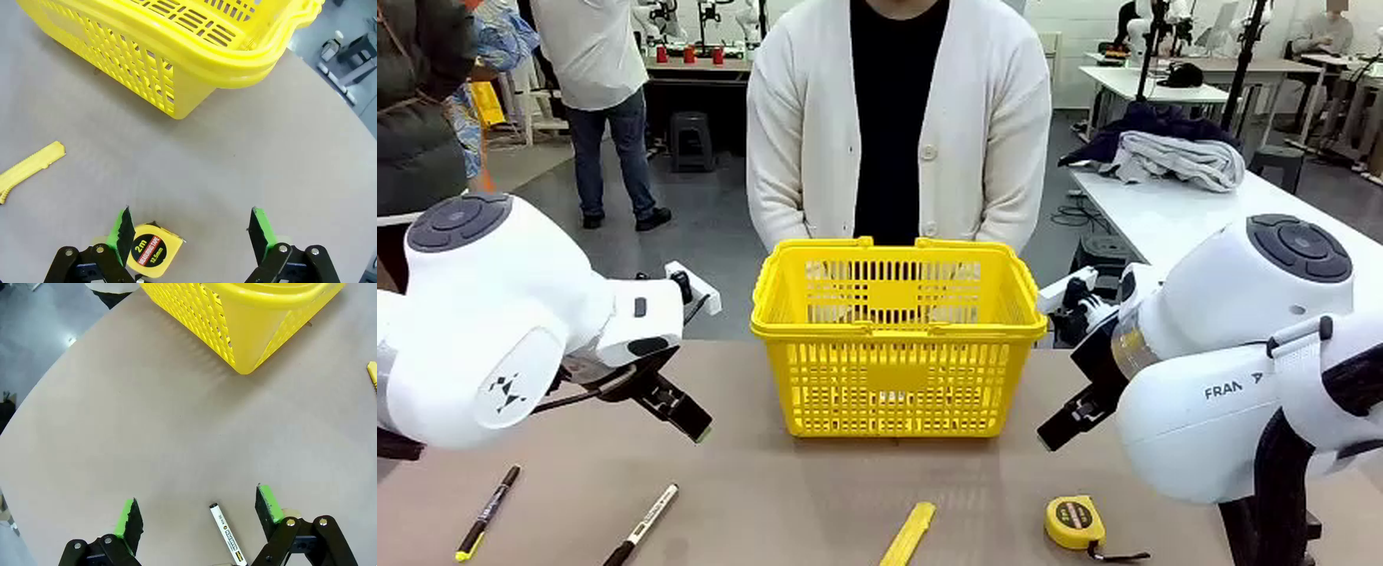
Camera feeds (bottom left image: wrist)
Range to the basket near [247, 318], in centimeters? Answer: 10.9cm
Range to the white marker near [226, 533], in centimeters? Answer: 22.2cm
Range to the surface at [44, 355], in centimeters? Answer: 148.0cm
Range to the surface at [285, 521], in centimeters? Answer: 9.4cm
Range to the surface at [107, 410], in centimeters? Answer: 27.4cm
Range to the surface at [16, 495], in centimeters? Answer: 28.8cm
